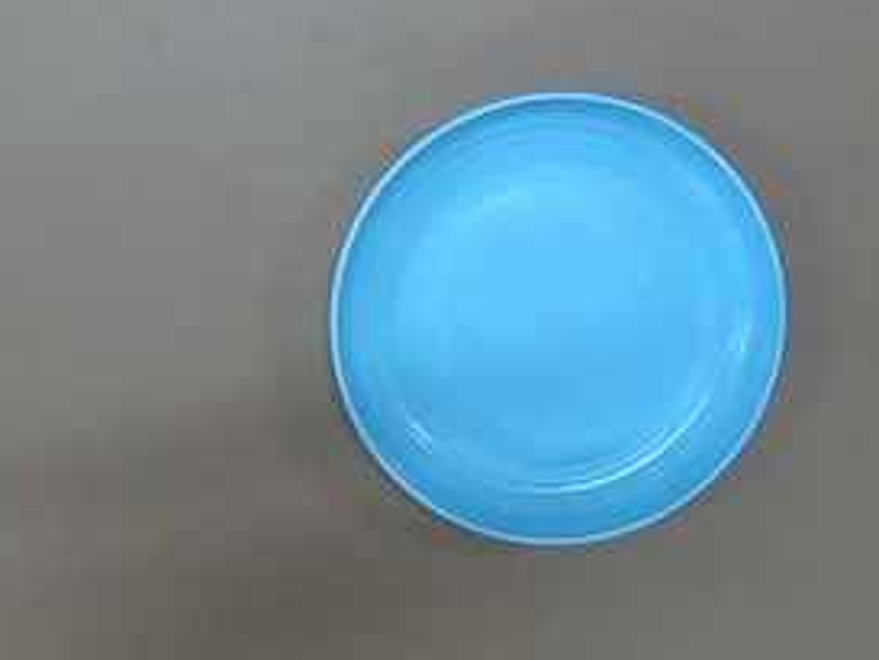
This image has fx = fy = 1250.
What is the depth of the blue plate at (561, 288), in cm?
54.0
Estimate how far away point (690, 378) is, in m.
0.56
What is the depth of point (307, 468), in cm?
56.6
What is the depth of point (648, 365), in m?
0.56
